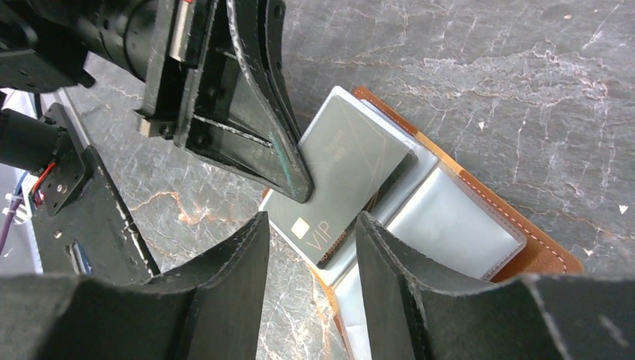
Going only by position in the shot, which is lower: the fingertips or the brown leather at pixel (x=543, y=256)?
The brown leather at pixel (x=543, y=256)

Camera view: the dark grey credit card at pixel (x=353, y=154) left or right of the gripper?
Right

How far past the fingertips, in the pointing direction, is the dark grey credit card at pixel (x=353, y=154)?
0.037 m

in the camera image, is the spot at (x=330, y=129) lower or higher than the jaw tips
Higher

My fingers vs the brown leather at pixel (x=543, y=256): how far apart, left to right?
0.100 m to the right

